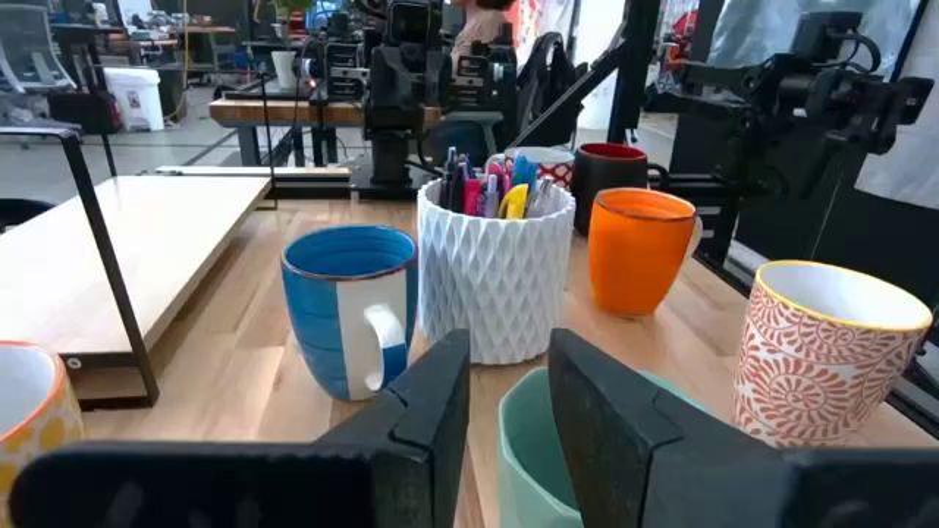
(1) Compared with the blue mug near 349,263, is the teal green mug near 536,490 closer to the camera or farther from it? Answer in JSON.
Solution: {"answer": "closer"}
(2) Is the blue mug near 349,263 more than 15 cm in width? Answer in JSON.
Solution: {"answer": false}
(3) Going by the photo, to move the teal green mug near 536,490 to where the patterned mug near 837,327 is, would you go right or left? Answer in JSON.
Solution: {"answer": "right"}
